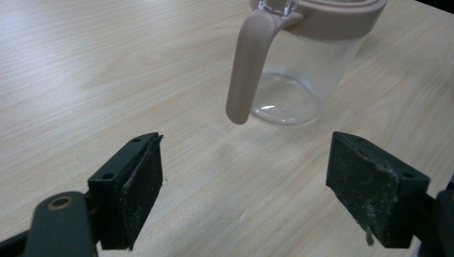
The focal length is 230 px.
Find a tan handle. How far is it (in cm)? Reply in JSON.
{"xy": [262, 25], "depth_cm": 11.2}
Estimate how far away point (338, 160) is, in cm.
8.9
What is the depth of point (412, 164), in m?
0.173
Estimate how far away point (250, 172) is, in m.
0.158
